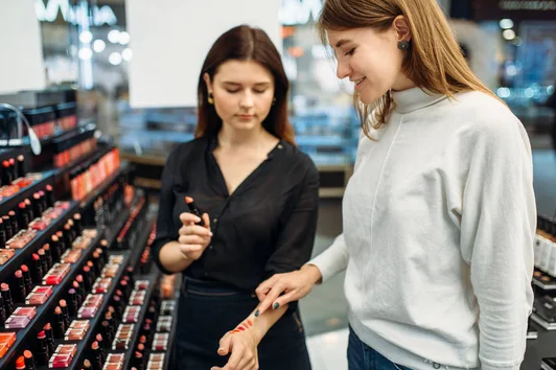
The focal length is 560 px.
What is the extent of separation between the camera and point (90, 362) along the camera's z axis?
5.12 ft

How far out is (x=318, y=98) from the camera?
272 inches

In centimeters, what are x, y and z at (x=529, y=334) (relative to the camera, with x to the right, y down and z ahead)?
(77, 46, 171)

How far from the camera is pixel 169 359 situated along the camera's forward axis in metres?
2.08

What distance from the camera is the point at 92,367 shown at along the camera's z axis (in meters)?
1.59

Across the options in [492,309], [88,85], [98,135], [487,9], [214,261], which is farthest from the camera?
[487,9]

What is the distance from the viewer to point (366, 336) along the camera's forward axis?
1.23 metres

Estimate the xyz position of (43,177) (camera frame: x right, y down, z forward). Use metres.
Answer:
(-0.80, -0.03, 1.91)

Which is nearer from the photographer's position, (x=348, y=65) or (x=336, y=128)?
(x=348, y=65)

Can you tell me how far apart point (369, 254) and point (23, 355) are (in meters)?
0.79

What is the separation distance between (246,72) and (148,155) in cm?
573

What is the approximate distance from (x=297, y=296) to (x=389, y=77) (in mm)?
619

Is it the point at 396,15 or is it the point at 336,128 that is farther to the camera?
the point at 336,128

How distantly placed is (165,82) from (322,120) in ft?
14.5

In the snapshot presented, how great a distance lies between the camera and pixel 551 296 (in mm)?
1972

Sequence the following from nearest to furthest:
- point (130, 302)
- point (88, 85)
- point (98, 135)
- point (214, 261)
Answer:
point (214, 261) → point (130, 302) → point (98, 135) → point (88, 85)

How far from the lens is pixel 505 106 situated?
1.02 meters

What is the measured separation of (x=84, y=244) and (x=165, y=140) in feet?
16.9

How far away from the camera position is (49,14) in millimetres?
2606

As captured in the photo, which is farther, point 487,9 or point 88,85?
point 487,9

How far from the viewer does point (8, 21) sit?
209 cm

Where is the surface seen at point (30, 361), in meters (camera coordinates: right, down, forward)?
(-0.55, 0.39, 1.23)

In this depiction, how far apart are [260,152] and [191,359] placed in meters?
0.67
